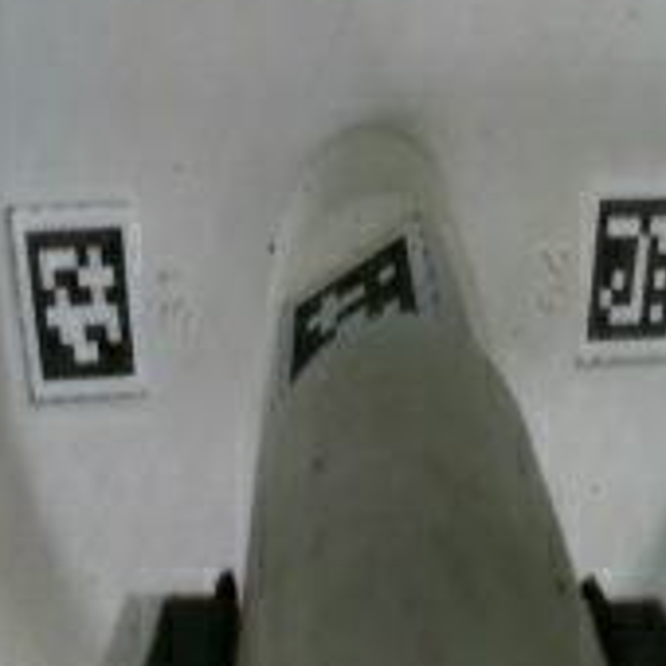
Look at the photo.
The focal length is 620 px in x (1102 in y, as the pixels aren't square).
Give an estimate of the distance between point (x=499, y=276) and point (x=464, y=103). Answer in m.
0.025 m.
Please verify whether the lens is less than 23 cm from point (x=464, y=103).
Yes.
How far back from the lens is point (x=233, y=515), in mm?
153 mm.
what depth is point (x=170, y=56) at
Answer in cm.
12.8 cm.
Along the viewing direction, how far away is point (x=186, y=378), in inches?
5.7 in.
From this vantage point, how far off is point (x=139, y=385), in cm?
14.4 cm.
